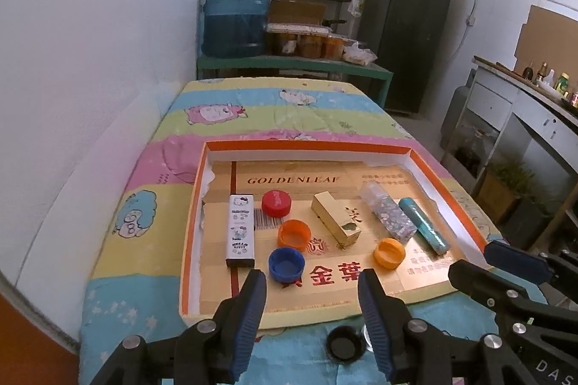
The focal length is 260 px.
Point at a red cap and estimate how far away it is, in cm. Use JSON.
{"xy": [275, 201], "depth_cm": 26.0}
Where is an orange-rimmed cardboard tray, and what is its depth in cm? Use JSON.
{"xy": [303, 169], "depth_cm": 33.9}
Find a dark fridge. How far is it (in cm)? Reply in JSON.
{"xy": [407, 1], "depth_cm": 144.7}
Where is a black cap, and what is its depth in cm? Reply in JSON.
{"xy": [343, 340], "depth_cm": 17.5}
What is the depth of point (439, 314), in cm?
20.7
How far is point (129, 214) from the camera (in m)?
0.235
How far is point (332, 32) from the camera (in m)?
1.883
